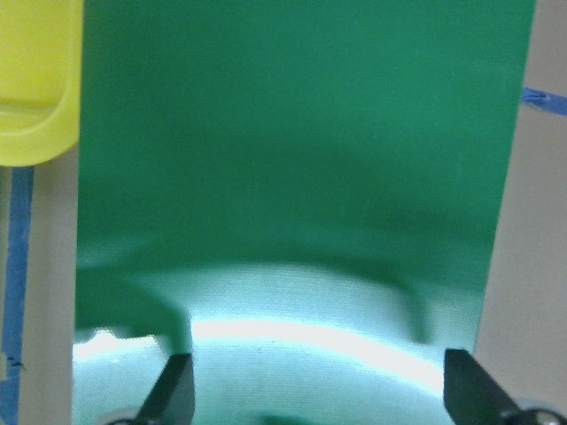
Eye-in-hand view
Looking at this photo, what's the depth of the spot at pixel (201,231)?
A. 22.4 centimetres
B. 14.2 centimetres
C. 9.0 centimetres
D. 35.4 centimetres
B.
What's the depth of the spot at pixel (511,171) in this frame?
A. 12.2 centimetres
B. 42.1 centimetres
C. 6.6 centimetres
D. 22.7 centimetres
D.
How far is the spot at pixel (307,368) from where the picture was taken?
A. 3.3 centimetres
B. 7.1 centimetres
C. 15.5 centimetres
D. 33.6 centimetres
C.
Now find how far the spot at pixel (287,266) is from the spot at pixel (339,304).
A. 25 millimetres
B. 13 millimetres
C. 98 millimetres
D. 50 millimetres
A.
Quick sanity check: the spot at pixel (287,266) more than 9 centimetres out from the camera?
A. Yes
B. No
A.
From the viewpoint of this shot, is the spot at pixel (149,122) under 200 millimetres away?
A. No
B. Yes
B.
